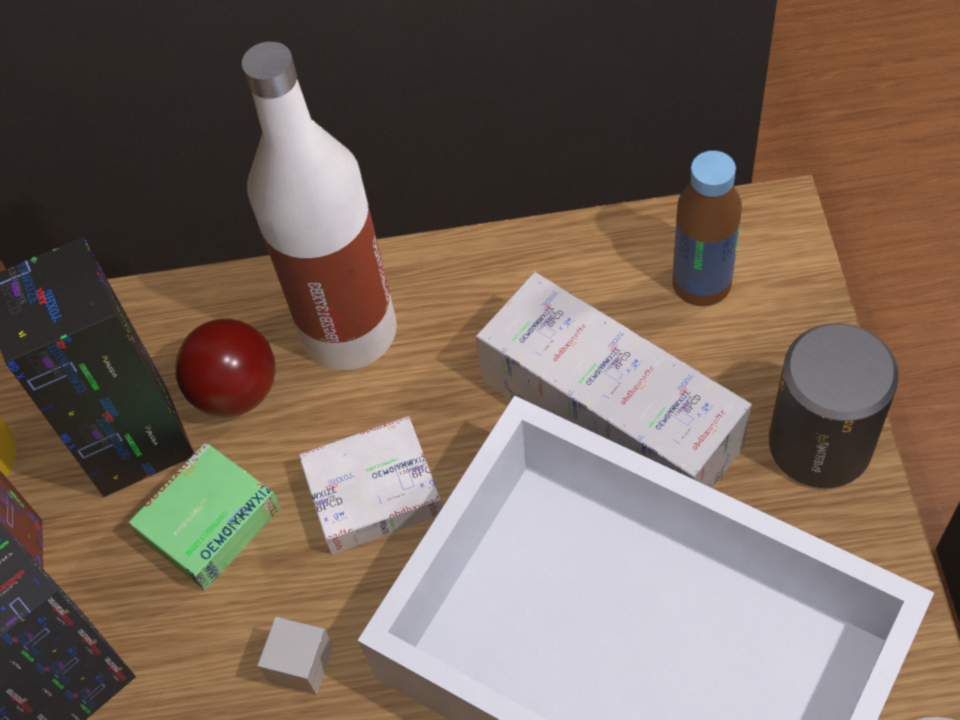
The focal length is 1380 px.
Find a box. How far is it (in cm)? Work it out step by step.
Location: (205, 515)
Edge pixels: (165, 558), (245, 471)
Span in the image = sqrt((245 - 165)^2 + (558 - 471)^2) = 118 px
Real span ≈ 8.2 cm
Depth = focal length * real span / span in the image = 1380 * 8.2 / 118 = 95.9 cm
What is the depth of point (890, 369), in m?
0.901
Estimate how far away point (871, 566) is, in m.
0.870
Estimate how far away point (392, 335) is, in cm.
106.9
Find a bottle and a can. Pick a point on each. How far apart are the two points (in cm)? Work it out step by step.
Bottle: pixel (707, 231), depth ≈ 98.4 cm
Can: pixel (831, 404), depth ≈ 89.1 cm
Offset across the image ≈ 13.6 cm
Depth offset = 98.4 - 89.1 = 9.3 cm
Straight-line distance = sqrt(offset across the image^2 + depth offset^2) = sqrt(13.6^2 + 9.3^2) = 16.5 cm
